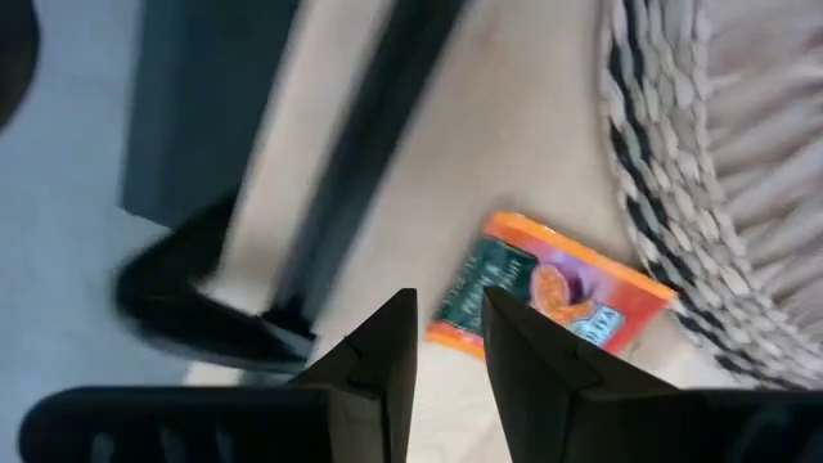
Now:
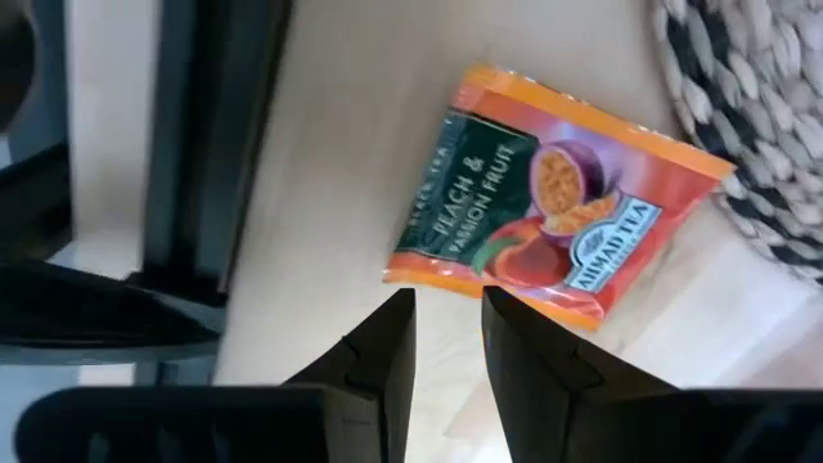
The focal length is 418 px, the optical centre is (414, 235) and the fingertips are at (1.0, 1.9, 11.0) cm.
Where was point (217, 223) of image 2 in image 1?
[318, 287]
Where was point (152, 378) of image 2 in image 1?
[252, 382]
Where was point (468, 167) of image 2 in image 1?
[490, 271]
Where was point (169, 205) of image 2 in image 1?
[294, 270]
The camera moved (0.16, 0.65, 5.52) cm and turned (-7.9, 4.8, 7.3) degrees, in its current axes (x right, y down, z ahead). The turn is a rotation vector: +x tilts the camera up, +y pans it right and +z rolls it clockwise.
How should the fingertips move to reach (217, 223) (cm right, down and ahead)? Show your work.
Same point in image 1: (318, 287)
Lens distortion: small
Corrected for the turn = (318, 287) rotated by (7.9, -4.8, -7.3) degrees = (285, 244)
Shift in x = 285 - 217 = 68 px
Pixels from centre = 285 - 414 = -129 px
Depth = (focal length · move right - pixels from centre · move ahead) / shift = (418 · 0.16 - (-129) · 5.52) / 68 = (66.88 - (-712.08)) / 68 = 778.96 / 68 = 11.5 cm
Right of the camera = (x - centre x) · depth / focal length = (217 - 414) · 11.5 / 418 = -5.4 cm
Down from the camera = (y - centre y) · depth / focal length = (223 - 235) · 11.5 / 418 = -0.3 cm
Offset = (right, down, depth) - fingertips = (-5.4, -0.3, 11.5) - (1.0, 1.9, 11.0) = (-6.4, -2.2, 0.5) cm
Is that point where the fingertips would close? no
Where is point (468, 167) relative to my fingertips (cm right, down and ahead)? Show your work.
Same point in image 1: (490, 271)
Lens distortion: small
Corrected for the turn = (490, 271) rotated by (7.9, -4.8, -7.3) degrees = (455, 206)
Shift in y = 206 - 167 = 39 px
Pixels from centre = 206 - 235 = -29 px
Depth = (focal length · move down - pixels from centre · move ahead) / shift = (418 · 0.65 - (-29) · 5.52) / 39 = (271.7 - (-160.08)) / 39 = 431.78 / 39 = 11.1 cm
Right of the camera = (x - centre x) · depth / focal length = (468 - 414) · 11.1 / 418 = 1.4 cm
Down from the camera = (y - centre y) · depth / focal length = (167 - 235) · 11.1 / 418 = -1.8 cm
Offset = (right, down, depth) - fingertips = (1.4, -1.8, 11.1) - (1.0, 1.9, 11.0) = (0.4, -3.7, 0.1) cm
Is that point where the fingertips would close? no
